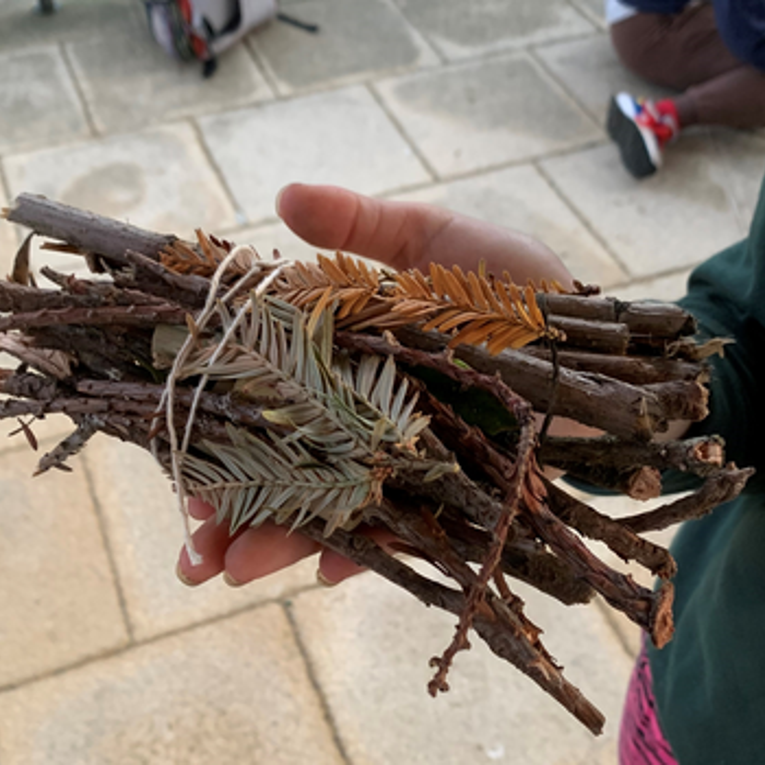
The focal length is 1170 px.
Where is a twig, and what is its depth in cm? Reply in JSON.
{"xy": [693, 501], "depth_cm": 37.5}
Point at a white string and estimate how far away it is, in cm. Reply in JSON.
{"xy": [204, 379], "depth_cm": 36.1}
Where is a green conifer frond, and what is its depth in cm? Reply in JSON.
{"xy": [313, 383], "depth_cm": 35.7}
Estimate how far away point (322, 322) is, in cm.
36.4
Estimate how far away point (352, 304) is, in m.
0.374
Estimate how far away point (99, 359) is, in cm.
40.2
